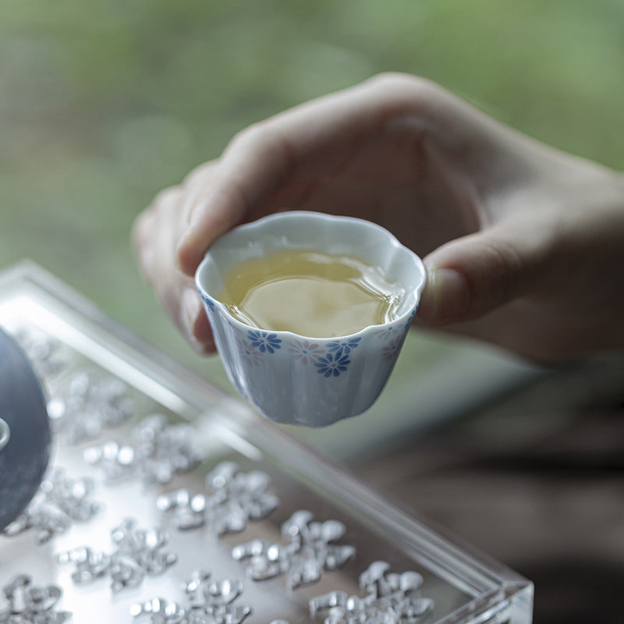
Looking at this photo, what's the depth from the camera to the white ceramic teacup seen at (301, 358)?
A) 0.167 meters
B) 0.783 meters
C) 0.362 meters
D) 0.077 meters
C
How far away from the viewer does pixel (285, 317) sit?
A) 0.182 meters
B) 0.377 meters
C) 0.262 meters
B
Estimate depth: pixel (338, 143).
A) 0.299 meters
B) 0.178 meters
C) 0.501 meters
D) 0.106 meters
C
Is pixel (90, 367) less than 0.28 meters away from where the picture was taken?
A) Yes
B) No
B
